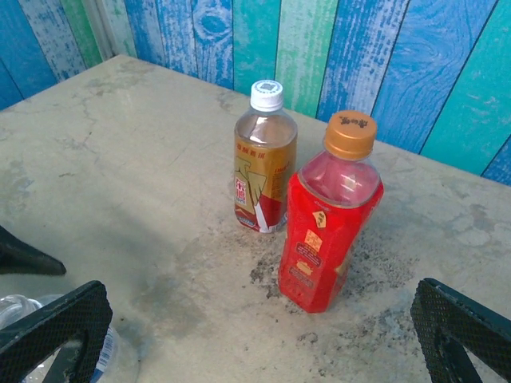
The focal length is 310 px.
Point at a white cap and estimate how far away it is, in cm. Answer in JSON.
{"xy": [267, 94], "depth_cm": 28.0}
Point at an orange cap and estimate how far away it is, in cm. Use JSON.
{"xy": [350, 133], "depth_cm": 18.5}
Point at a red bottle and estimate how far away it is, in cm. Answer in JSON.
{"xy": [327, 231], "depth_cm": 23.1}
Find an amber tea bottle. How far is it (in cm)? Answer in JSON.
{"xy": [263, 171], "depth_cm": 32.1}
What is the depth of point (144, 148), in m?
0.51
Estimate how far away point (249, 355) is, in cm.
30.2
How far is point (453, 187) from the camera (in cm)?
45.5
